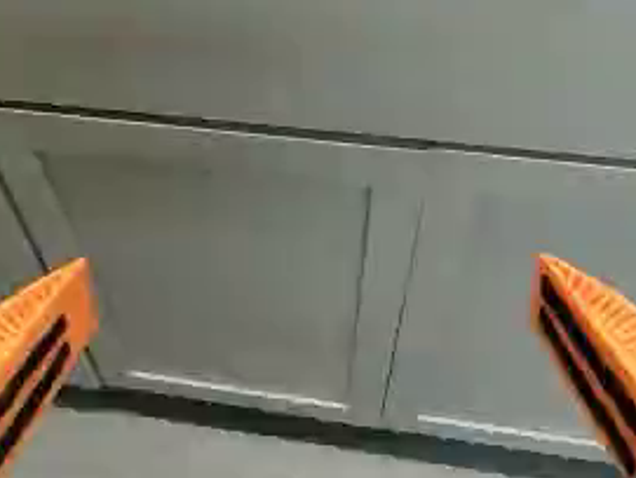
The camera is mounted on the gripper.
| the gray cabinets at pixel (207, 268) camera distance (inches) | 23 |
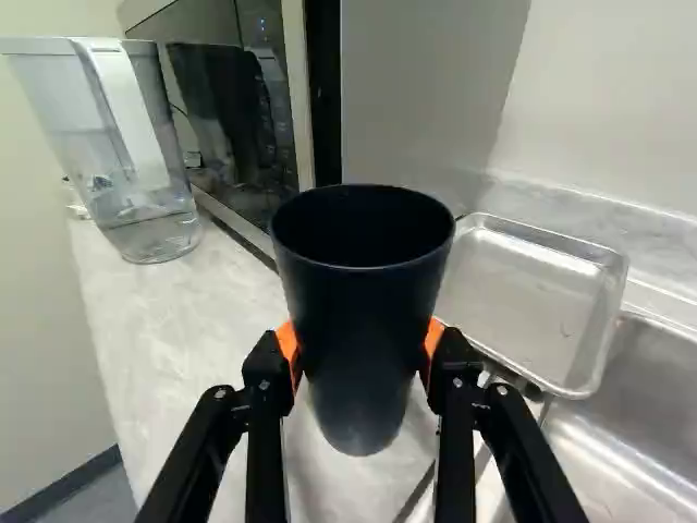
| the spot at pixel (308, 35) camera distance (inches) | 6 |
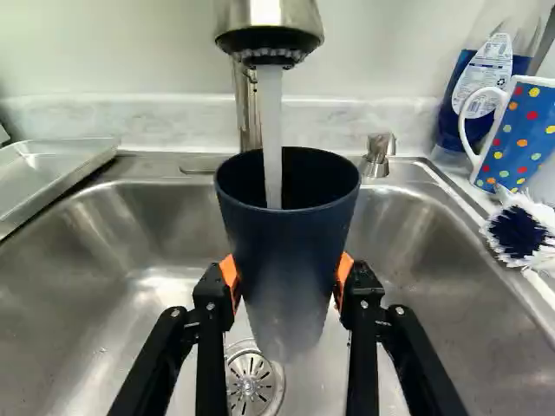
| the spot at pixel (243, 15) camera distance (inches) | 3 |
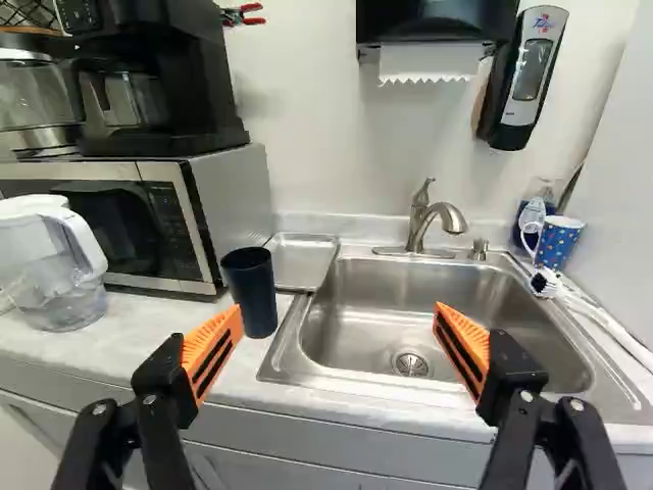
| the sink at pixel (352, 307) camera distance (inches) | 32 |
